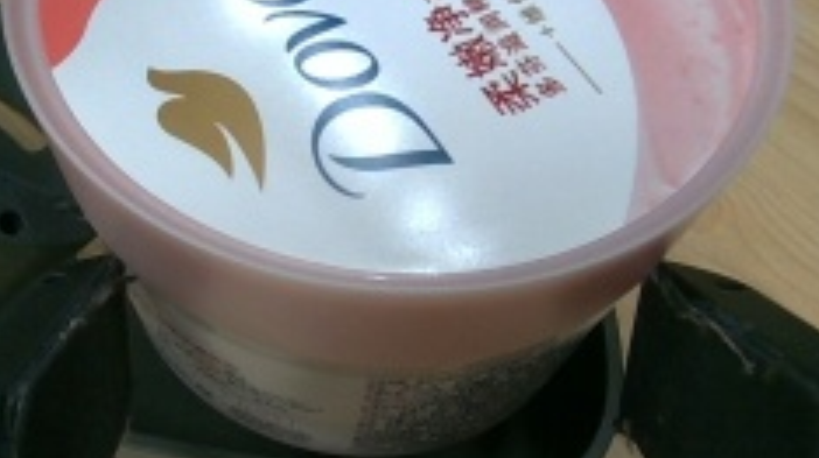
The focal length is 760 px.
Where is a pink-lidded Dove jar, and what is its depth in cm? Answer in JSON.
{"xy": [404, 71], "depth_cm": 7.5}
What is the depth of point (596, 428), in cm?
12.4
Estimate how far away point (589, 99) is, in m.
0.074
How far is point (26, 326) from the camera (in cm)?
7.6
